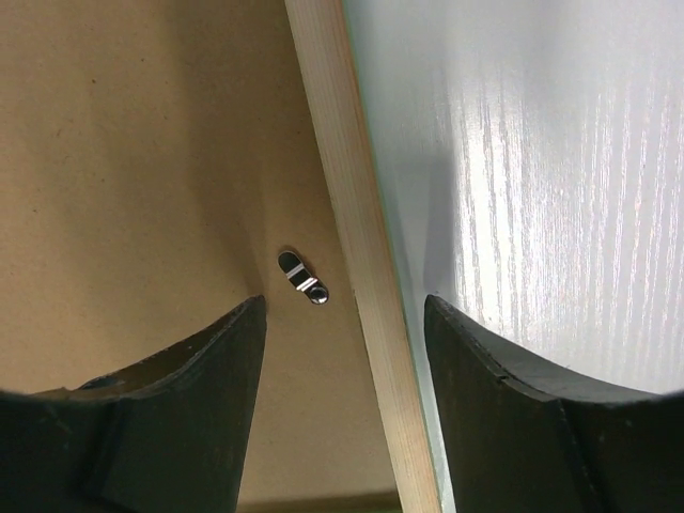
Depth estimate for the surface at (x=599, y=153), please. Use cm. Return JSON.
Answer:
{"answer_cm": 13.8}
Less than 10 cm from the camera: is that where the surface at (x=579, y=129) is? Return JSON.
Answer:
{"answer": false}
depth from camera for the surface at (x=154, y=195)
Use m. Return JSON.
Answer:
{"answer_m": 0.151}
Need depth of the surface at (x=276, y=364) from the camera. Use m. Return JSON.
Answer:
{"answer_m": 0.168}
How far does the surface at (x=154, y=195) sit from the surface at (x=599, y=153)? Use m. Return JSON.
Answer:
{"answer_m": 0.154}
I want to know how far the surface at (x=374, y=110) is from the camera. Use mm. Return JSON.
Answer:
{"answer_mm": 139}
